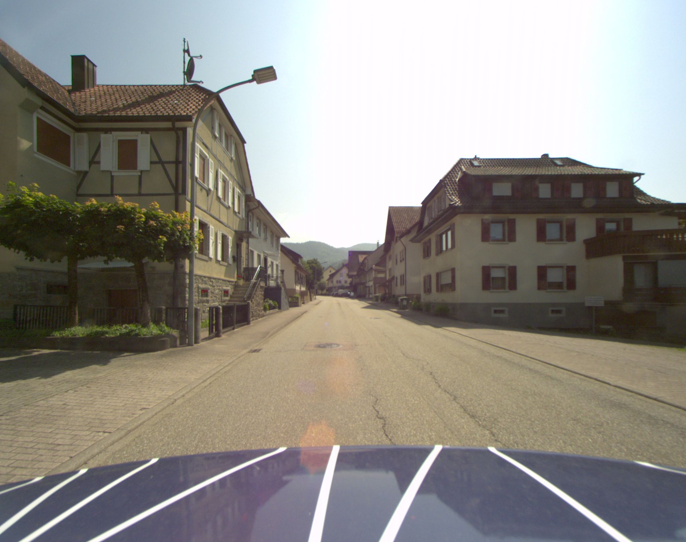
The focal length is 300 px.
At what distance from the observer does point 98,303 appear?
10531 mm

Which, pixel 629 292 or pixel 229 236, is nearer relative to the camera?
pixel 229 236

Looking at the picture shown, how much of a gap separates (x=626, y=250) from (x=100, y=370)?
2337cm

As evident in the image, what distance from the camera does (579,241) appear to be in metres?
19.2

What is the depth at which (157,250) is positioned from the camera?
6.68 meters

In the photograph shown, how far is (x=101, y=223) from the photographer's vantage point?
6494 millimetres

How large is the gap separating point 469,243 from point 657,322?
954 cm

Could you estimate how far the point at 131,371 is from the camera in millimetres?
5896

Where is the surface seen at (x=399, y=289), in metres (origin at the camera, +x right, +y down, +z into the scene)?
(7.02, 2.36, 37.78)

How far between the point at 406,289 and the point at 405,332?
21.8m

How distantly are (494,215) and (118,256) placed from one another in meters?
19.4

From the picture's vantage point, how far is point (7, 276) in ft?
28.5

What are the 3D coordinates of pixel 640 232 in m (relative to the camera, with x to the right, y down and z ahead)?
(15.87, -2.01, 16.72)

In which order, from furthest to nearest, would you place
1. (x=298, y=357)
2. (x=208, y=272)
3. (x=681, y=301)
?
(x=681, y=301)
(x=208, y=272)
(x=298, y=357)

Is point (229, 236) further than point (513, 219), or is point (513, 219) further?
point (513, 219)

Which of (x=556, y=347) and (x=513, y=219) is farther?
(x=513, y=219)

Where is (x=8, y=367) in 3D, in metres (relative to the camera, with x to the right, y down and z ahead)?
(-6.77, 1.94, 5.81)

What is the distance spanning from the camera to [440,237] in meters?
23.1

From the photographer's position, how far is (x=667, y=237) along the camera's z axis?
54.7ft

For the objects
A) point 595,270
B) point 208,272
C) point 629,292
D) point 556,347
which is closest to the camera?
point 556,347

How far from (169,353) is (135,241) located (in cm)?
286

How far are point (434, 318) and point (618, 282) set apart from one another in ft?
33.2

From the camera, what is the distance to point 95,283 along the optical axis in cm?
1062
